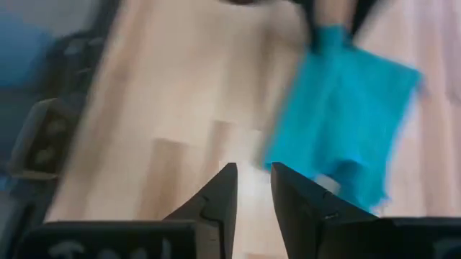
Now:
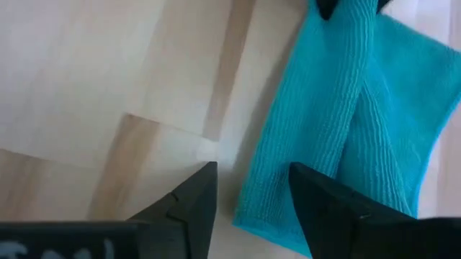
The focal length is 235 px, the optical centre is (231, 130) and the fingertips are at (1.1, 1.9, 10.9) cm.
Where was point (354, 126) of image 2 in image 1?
[333, 121]
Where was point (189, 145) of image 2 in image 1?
[245, 134]
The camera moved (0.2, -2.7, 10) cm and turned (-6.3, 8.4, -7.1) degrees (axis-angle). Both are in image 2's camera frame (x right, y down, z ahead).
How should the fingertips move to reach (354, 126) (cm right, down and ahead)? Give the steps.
In image 1: (333, 121)
Lens distortion: small
Without the rotation = (333, 121) rotated by (6.3, -8.4, 7.1) degrees = (297, 106)
Parallax in x = 297 - 354 = -57 px
Pixels from centre = 297 - 231 = 66 px
Depth = (focal length * move right - pixels from centre * move ahead) / parallax = (235 * 0.2 - 66 * 10) / (-57) = (47 - 660) / (-57) = -613 / (-57) = 10.8 cm
Right of the camera = (x - centre x) * depth / focal length = (354 - 231) * 10.8 / 235 = 5.7 cm
Down from the camera = (y - centre y) * depth / focal length = (126 - 130) * 10.8 / 235 = -0.2 cm
Offset = (right, down, depth) - fingertips = (5.7, -0.2, 10.8) - (1.1, 1.9, 10.9) = (4.6, -2.1, -0.1) cm
Would closing now pinch that exact spot? no
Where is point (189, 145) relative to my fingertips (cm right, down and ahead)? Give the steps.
In image 1: (245, 134)
Lens distortion: small
Without the rotation = (245, 134) rotated by (6.3, -8.4, 7.1) degrees = (212, 108)
Parallax in y = 108 - 145 = -37 px
Pixels from centre = 108 - 130 = -22 px
Depth = (focal length * move down - pixels from centre * move ahead) / parallax = (235 * (-2.7) - (-22) * 10) / (-37) = (-634.5 - (-220)) / (-37) = -414.5 / (-37) = 11.2 cm
Right of the camera = (x - centre x) * depth / focal length = (189 - 231) * 11.2 / 235 = -2.0 cm
Down from the camera = (y - centre y) * depth / focal length = (145 - 130) * 11.2 / 235 = 0.7 cm
Offset = (right, down, depth) - fingertips = (-2.0, 0.7, 11.2) - (1.1, 1.9, 10.9) = (-3.1, -1.2, 0.3) cm
Would closing now pinch that exact spot? maybe
